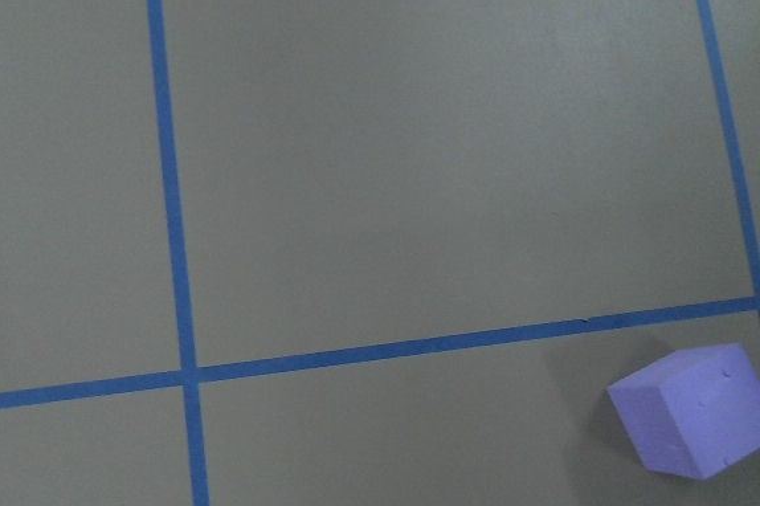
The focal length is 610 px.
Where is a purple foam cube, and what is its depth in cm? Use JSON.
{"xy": [687, 408], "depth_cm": 35.9}
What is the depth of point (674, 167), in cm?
44.0
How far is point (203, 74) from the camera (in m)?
0.414
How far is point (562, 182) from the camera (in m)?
0.430
